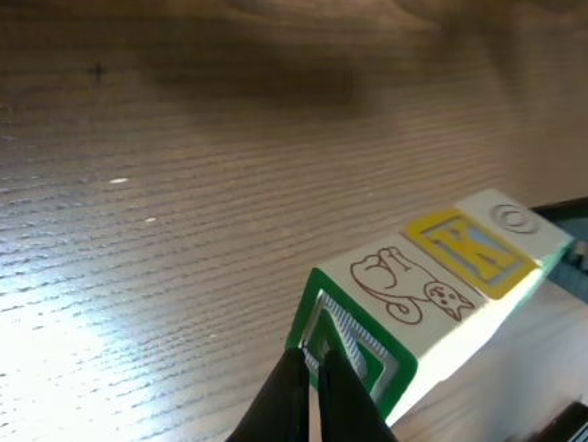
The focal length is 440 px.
Input: Calculate the distance from the point at (335, 423) to the point at (73, 23). [mm]
Output: Around 133 millimetres, point to point.
Input: Identify the one closer to the camera: the point at (376, 53) or the point at (73, 23).
Output: It looks like the point at (73, 23) is nearer.
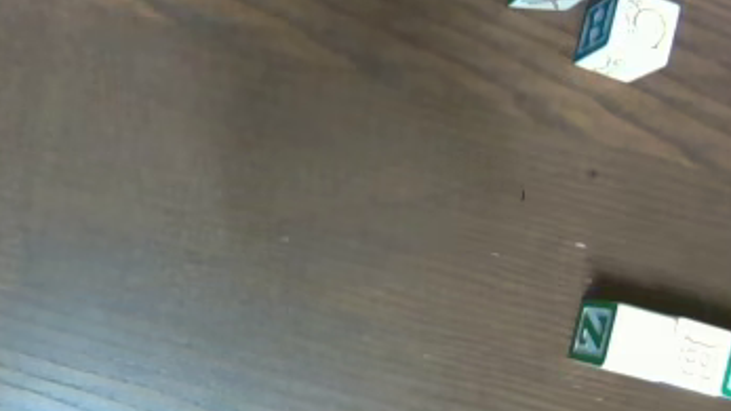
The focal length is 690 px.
Input: Calculate the distance from the point at (302, 178) to the point at (531, 312). [mm]
Output: Around 128 millimetres, point to point.
